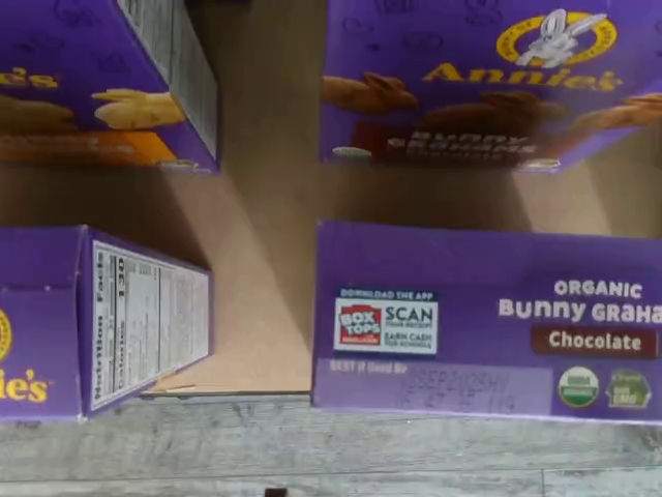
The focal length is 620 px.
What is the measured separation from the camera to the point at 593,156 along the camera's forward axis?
0.358 metres

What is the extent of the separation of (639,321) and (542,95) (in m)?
0.110

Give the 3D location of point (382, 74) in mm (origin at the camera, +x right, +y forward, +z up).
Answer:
(15, 216, 64)

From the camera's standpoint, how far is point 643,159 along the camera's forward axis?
360mm

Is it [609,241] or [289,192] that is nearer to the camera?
[609,241]

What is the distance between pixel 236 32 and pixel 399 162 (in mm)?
119

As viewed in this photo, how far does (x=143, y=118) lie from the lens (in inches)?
9.85

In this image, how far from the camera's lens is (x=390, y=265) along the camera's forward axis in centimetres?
15.0

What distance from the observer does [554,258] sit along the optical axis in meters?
0.153

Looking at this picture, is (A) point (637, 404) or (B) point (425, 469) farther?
(B) point (425, 469)

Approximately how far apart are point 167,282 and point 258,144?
142mm

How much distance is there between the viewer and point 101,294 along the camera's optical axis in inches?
6.19

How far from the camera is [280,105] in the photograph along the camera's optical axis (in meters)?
0.353

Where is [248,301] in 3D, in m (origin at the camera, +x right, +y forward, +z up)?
(-0.051, 0.347, -0.023)

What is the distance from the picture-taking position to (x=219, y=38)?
0.354 metres

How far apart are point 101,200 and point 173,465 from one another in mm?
178

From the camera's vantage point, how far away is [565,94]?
0.758 feet

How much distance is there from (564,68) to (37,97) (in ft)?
0.602

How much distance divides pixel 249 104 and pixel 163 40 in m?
0.137

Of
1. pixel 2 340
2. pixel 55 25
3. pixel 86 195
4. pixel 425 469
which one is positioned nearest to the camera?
pixel 2 340

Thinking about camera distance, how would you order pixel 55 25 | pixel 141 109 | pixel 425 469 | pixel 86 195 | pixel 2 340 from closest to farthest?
pixel 2 340 → pixel 55 25 → pixel 141 109 → pixel 86 195 → pixel 425 469

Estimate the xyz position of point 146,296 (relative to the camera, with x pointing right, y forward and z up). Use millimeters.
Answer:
(-62, 201, -12)

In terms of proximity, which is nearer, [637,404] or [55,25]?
[637,404]
